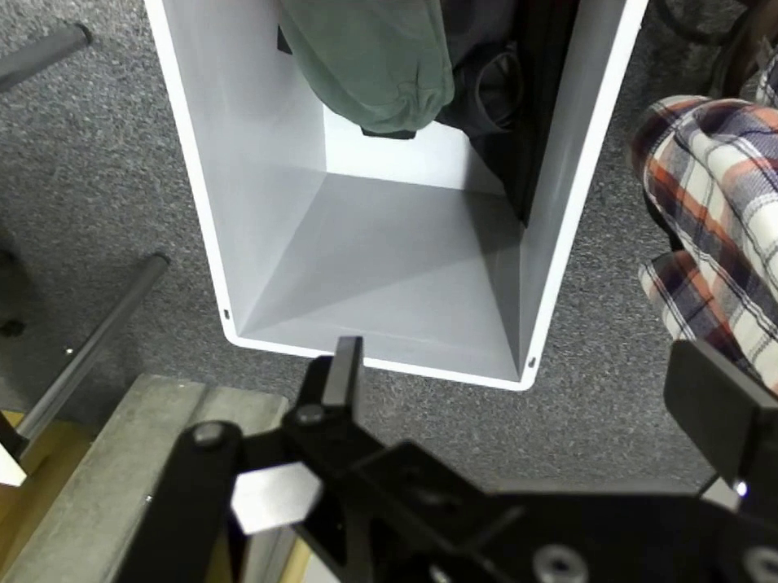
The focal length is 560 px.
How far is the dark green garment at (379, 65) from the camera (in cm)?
66.0
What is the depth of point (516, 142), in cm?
74.3
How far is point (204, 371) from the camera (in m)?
2.051
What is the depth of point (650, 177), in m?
0.493
